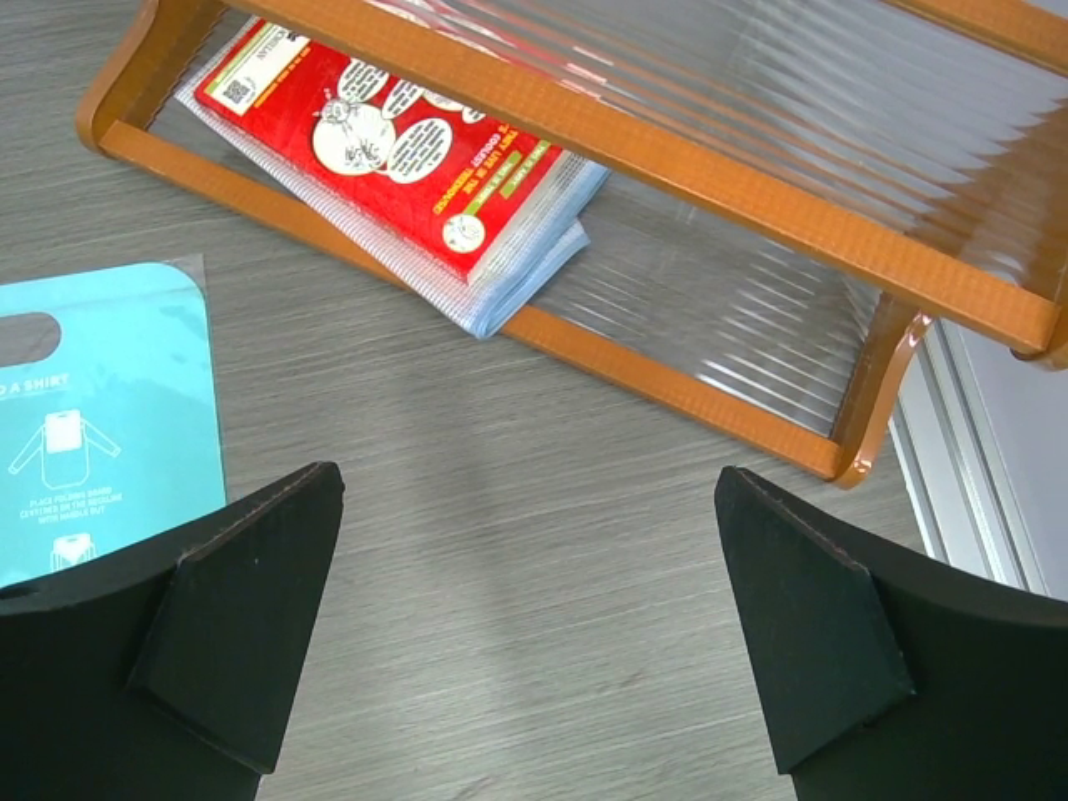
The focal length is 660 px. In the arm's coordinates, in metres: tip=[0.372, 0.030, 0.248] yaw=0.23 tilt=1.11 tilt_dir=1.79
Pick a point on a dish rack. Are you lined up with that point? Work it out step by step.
Dish rack: pixel (751, 257)
Spot straight below the gripper: (519, 525)
Error right in the image: about 0.145 m
Error up in the image: about 0.165 m
Image right, in the arm's axes = (cos(yaw), sin(yaw)) = (cos(0.23), sin(0.23)) = (0.974, 0.228)
Image up, in the arm's axes = (-sin(yaw), cos(yaw)) = (-0.228, 0.974)
Move = error right * image right + error up * image up = 0.145 * (0.974, 0.228) + 0.165 * (-0.228, 0.974) = (0.104, 0.194) m
New position = tip + move = (0.372, 0.030) + (0.104, 0.194) = (0.476, 0.224) m
Distance to move = sqrt(0.104^2 + 0.194^2) = 0.220 m
Lined up (within 0.02 m)? 0.220 >= 0.02, so no
